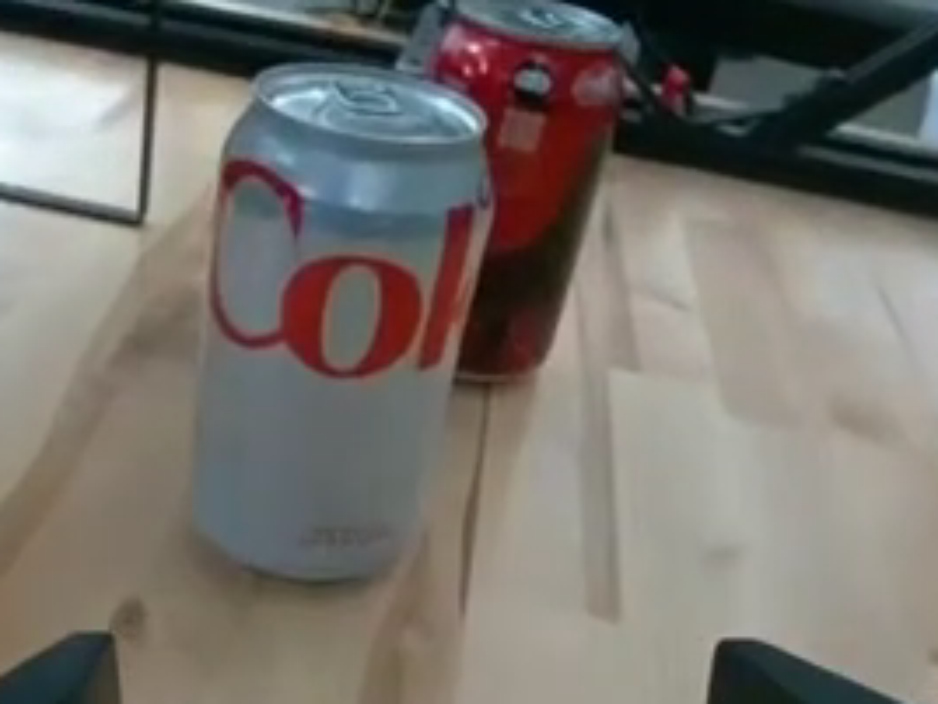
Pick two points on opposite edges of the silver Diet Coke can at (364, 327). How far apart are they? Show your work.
Real size ≈ 6.0 cm
Edge pixels: (209, 305), (455, 340)
Size in pixels = sqrt((455 - 209)^2 + (340 - 305)^2) = 248 px
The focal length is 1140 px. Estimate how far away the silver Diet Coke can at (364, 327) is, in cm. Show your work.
Distance = focal length * real size / size in pixels = 1140 * 6.0 / 248 = 27.6 cm
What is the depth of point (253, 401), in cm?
27.6
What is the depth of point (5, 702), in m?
0.089
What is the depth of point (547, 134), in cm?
35.6
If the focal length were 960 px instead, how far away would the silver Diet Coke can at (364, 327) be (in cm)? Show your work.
Distance = focal length * real size / size in pixels = 960 * 6.0 / 248 = 23.2 cm
